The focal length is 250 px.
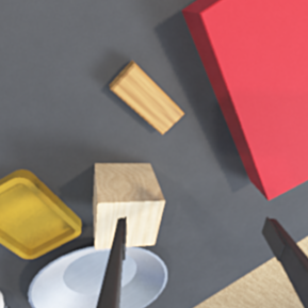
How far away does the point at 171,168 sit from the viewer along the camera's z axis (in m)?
0.249

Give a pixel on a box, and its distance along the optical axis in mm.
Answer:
(299, 48), 175 mm

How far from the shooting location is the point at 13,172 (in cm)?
20.7

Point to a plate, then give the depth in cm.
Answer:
(82, 281), 30.9 cm

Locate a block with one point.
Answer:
[146,98]

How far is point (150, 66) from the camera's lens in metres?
0.190

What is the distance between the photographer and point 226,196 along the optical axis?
29.2 cm

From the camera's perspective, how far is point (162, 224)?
0.292 meters

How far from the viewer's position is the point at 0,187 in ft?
0.658

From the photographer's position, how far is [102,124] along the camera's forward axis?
205mm

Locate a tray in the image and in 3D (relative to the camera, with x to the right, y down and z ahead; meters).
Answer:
(21, 214), at (-0.128, 0.059, 0.232)

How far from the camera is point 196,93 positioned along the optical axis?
21.2cm
